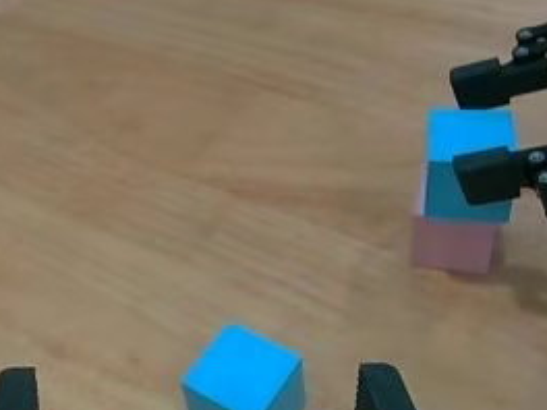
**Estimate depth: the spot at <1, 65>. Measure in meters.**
Approximately 0.470 meters

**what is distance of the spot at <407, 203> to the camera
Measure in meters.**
Approximately 0.368 meters

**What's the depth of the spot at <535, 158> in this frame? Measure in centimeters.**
Approximately 27.3 centimeters

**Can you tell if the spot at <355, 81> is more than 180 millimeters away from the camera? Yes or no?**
Yes

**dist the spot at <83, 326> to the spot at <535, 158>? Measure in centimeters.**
Approximately 18.2 centimeters

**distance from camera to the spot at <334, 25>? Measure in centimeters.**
Approximately 46.9 centimeters

